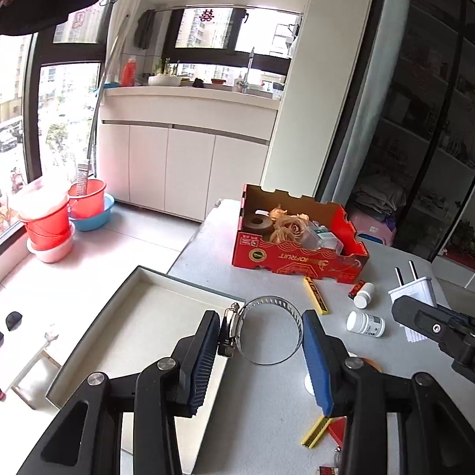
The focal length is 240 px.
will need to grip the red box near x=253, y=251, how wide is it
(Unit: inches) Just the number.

11.9

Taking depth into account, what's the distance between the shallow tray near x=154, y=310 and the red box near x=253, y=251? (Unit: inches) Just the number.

8.6

